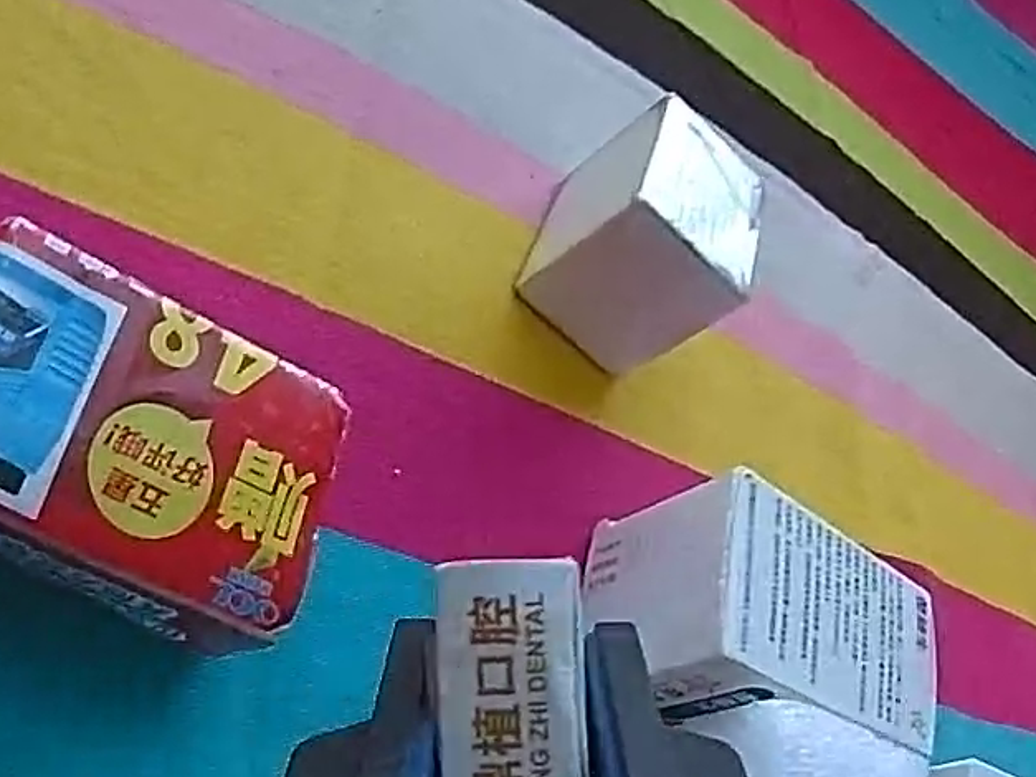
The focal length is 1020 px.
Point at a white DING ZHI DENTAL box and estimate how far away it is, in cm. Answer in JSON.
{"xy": [509, 705], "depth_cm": 10.6}
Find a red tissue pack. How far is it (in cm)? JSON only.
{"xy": [109, 440], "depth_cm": 11.8}
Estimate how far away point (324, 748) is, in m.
0.095
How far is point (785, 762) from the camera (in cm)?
14.8
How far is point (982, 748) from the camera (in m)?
0.264
